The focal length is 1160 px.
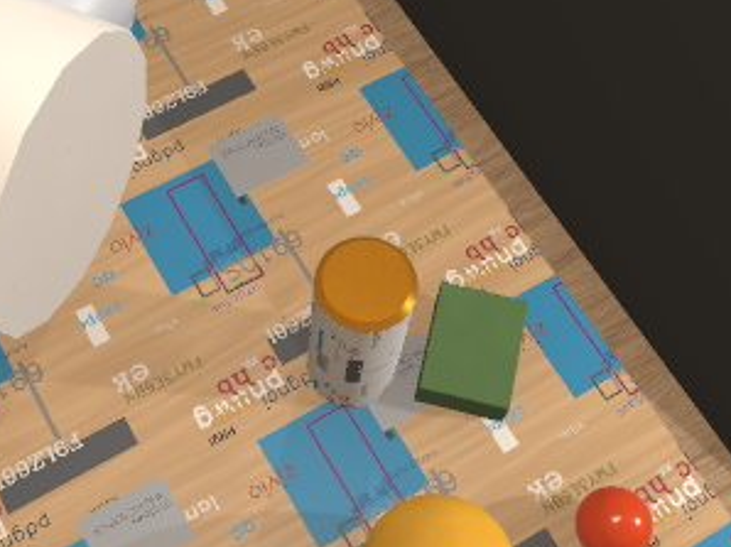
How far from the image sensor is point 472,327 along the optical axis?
69.6cm

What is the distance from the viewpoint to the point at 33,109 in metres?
0.30

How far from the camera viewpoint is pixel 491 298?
2.310 ft

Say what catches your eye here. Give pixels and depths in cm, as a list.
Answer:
- can (359,320): 57.6 cm
- box (472,351): 68.9 cm
- ball (614,526): 63.8 cm

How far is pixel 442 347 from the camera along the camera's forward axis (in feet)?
2.26

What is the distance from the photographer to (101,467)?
67.2 cm

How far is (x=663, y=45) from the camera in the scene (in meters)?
1.09

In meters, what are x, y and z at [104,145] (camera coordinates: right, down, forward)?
(-0.082, -0.040, 0.360)

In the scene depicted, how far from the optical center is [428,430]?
695 millimetres

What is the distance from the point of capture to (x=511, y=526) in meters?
0.68
